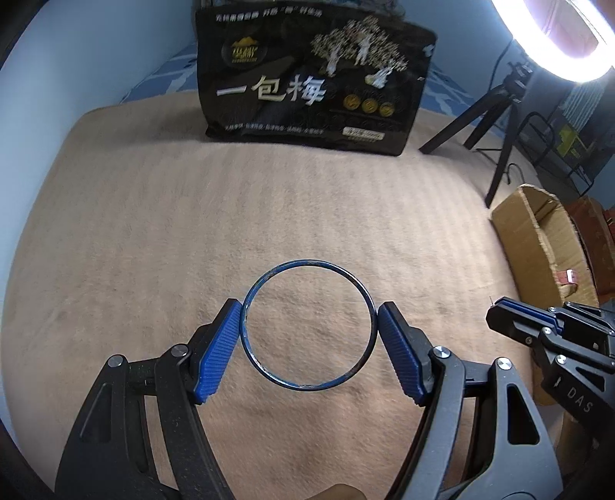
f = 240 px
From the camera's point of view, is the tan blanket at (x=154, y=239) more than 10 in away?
No

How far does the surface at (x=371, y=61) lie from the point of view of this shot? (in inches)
7.1

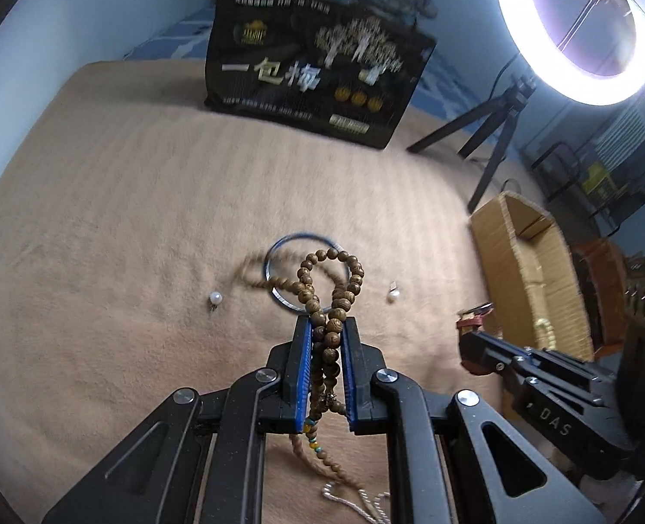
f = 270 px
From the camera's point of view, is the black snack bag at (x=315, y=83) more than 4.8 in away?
Yes

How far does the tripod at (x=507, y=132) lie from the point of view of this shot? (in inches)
9.8

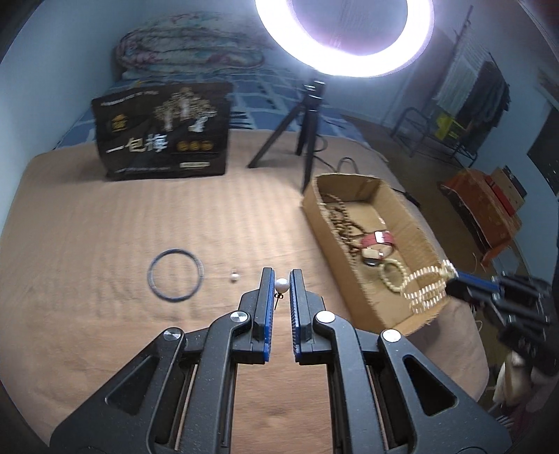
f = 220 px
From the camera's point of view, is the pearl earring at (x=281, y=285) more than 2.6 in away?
Yes

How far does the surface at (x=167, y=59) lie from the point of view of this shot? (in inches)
25.9

